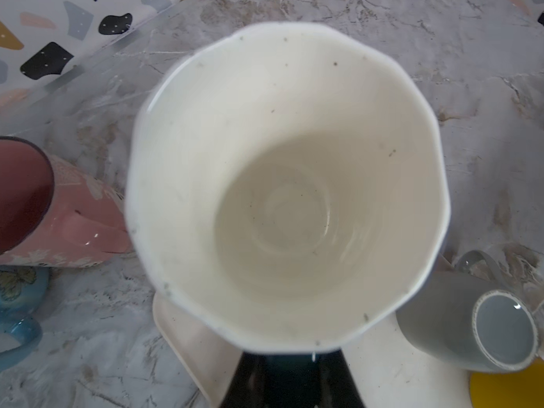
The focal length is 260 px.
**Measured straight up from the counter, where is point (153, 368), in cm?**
0.0 cm

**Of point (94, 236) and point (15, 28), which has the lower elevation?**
point (15, 28)

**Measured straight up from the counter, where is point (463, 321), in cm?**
10.0 cm

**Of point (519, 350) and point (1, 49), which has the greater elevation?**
point (519, 350)

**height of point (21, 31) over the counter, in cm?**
4.3 cm

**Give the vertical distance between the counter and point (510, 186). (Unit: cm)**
0.0 cm

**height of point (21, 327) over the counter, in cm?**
3.2 cm

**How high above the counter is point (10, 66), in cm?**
1.9 cm

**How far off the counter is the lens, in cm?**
31.4 cm

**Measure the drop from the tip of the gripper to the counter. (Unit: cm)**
21.0 cm

